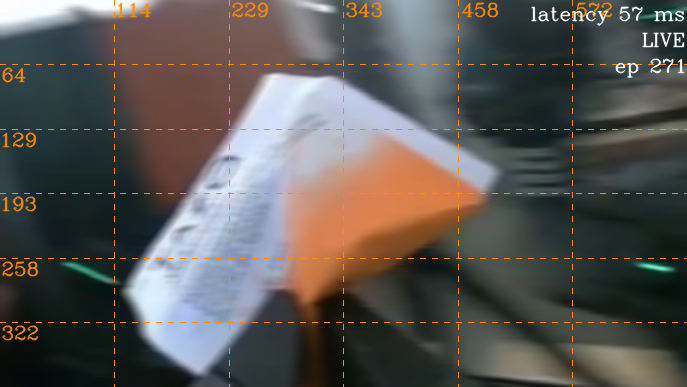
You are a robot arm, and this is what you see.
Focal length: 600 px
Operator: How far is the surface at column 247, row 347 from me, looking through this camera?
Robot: I'd say 7.7 cm.
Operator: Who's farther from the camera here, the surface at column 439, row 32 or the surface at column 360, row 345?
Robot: the surface at column 439, row 32
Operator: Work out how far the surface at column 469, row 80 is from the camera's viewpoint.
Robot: Estimated at 94.9 cm.
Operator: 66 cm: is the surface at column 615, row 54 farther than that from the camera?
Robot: Yes
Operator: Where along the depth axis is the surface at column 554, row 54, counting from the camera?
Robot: Maybe 94.8 cm.
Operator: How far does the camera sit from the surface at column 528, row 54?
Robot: Looks like 95.5 cm.
